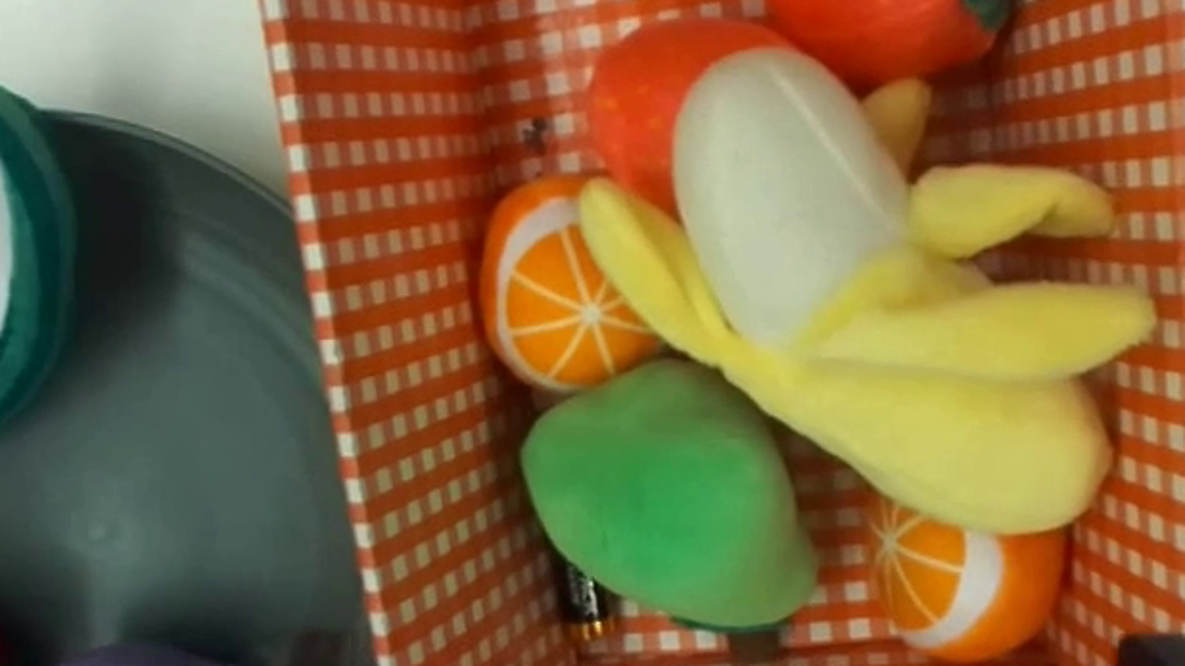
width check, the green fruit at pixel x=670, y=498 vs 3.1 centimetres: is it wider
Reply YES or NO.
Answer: YES
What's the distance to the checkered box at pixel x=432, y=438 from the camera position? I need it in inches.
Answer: I'd estimate 13.8 inches.
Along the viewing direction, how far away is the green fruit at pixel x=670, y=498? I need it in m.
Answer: Roughly 0.333 metres.
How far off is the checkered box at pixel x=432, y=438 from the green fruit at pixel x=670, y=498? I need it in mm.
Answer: My estimate is 61 millimetres.
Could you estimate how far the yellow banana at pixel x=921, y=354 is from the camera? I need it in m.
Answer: 0.283 metres from the camera.
